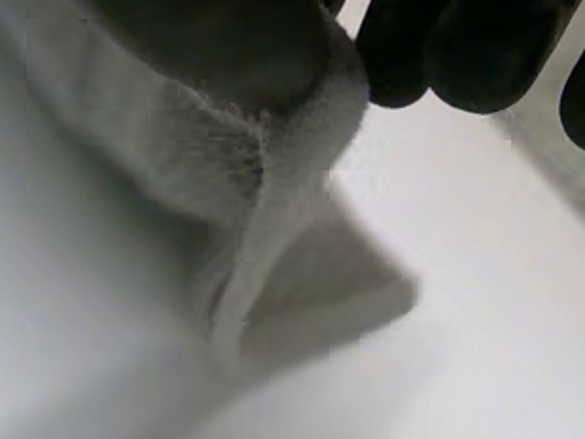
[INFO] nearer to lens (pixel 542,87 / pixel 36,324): pixel 36,324
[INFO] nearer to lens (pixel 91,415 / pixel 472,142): pixel 91,415
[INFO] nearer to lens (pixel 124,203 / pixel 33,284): pixel 33,284
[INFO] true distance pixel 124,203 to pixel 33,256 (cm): 5.6
